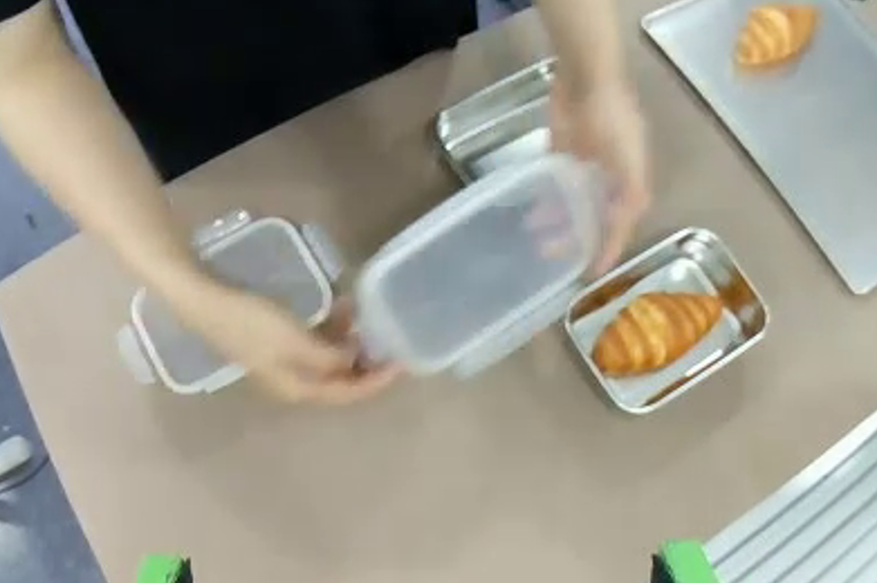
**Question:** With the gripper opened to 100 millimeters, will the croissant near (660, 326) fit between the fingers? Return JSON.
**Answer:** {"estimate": true}

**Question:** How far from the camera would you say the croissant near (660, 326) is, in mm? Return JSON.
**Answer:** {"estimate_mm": 739}

